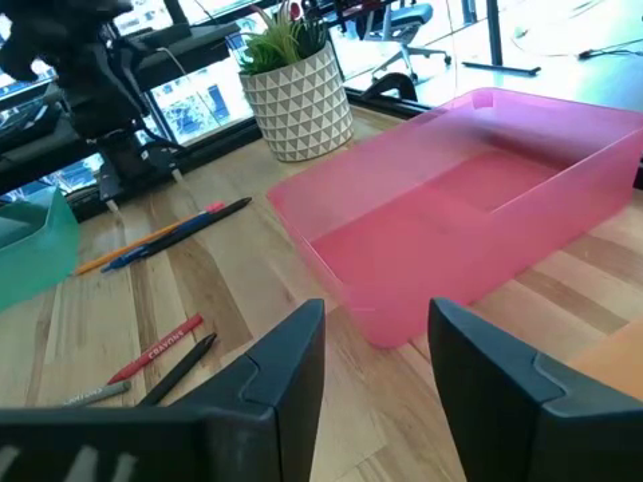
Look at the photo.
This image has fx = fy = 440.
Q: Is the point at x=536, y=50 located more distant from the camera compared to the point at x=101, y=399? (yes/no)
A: yes
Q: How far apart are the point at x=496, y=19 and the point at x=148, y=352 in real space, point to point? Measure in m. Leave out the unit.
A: 3.81
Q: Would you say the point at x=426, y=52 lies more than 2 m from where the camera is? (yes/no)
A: yes
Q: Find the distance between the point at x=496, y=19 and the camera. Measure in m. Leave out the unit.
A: 3.33
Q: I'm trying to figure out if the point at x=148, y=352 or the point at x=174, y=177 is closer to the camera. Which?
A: point at x=148, y=352
